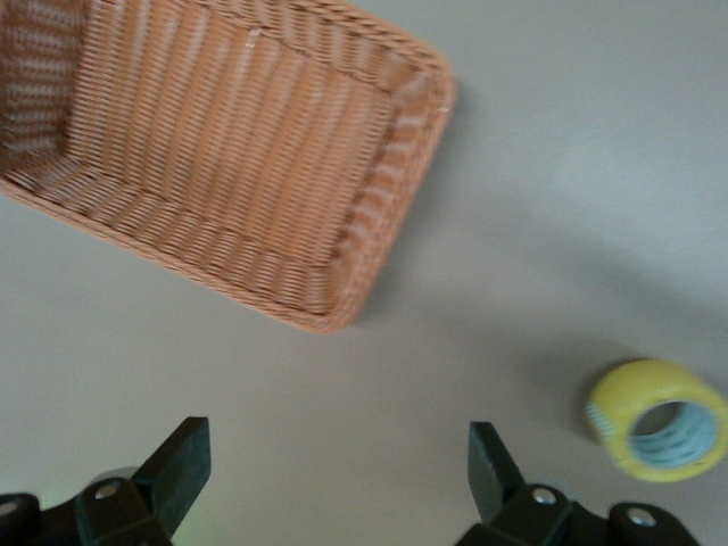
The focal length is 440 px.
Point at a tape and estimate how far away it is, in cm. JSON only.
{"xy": [686, 444], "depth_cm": 43.6}
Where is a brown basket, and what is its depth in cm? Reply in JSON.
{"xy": [246, 142], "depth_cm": 39.6}
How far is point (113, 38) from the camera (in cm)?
37.6
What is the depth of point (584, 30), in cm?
35.4
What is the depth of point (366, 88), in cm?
37.5
